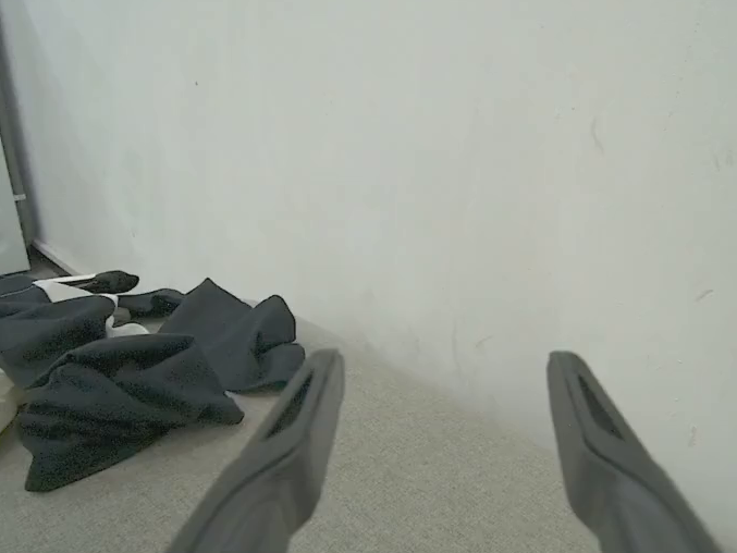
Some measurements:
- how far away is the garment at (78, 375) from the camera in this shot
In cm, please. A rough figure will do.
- 35cm
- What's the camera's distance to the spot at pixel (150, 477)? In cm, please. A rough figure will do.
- 35cm
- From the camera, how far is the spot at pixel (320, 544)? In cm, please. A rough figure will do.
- 30cm
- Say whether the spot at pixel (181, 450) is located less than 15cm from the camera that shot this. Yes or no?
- No
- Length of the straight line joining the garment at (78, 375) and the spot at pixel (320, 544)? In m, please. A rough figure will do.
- 0.18m
